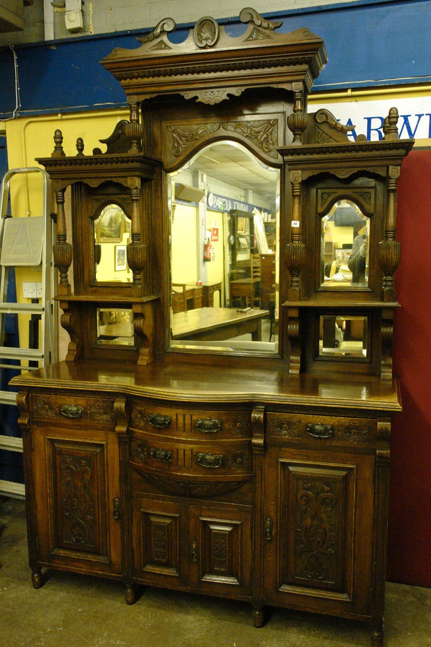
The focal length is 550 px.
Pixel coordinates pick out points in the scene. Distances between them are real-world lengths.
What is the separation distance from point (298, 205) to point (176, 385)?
3.26 ft

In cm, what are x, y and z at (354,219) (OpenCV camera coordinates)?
(66, -49, 260)

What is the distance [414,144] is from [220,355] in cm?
144

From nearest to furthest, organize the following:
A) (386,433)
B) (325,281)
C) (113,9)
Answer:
(386,433), (325,281), (113,9)

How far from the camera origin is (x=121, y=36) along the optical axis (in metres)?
3.16

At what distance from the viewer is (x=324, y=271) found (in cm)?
266

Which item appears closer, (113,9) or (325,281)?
(325,281)

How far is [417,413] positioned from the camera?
9.23ft

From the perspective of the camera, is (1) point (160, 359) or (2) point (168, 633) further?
(1) point (160, 359)

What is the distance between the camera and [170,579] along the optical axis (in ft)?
8.45

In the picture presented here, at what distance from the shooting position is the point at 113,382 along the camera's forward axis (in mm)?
2541

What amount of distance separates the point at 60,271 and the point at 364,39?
1968 mm

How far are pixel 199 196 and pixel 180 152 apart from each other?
0.25 metres

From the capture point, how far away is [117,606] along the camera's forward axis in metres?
2.66

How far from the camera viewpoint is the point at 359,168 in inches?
96.0

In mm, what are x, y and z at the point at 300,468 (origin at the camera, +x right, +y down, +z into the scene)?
(365, 625, 2363)

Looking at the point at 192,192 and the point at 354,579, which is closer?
the point at 354,579

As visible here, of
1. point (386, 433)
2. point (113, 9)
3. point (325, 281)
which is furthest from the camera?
point (113, 9)

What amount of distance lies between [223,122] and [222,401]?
1.41 metres

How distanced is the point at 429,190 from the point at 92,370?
6.25 ft

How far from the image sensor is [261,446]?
2.36 metres

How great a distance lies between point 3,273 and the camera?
340 cm

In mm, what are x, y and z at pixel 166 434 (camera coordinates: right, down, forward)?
(-219, 499, 2453)
